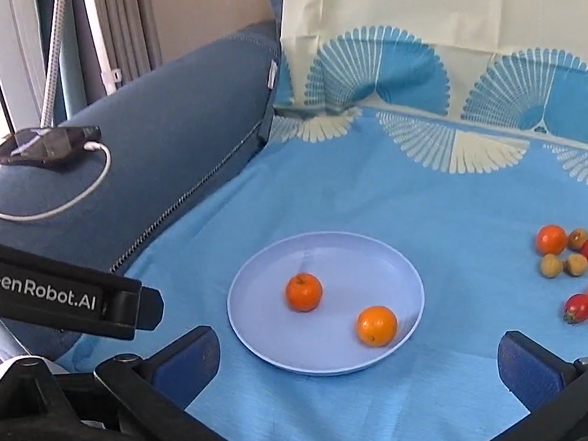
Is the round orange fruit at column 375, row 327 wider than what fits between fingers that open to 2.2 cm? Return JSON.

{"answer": true}

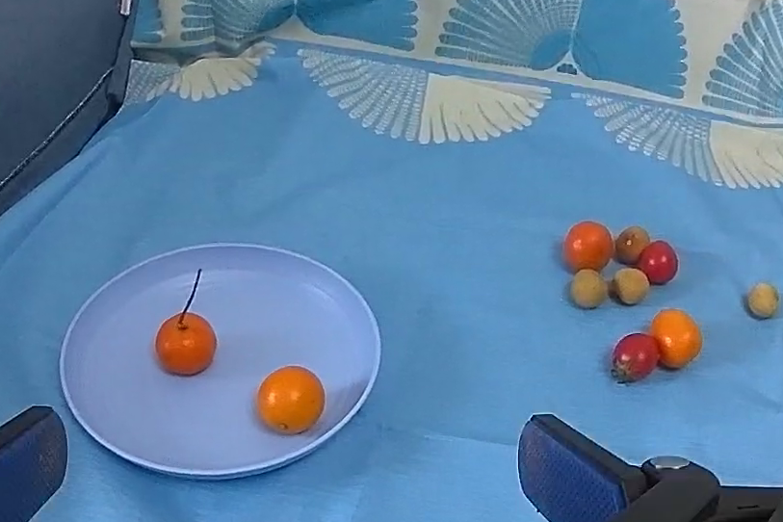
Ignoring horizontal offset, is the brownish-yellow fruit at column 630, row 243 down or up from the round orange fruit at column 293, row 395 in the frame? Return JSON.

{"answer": "up"}

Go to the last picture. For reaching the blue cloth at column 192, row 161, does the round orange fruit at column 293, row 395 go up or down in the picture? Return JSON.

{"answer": "up"}

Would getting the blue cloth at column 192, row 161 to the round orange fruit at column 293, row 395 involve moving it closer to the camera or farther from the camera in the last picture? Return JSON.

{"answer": "closer"}

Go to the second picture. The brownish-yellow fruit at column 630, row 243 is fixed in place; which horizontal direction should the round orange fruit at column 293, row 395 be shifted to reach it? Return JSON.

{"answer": "right"}

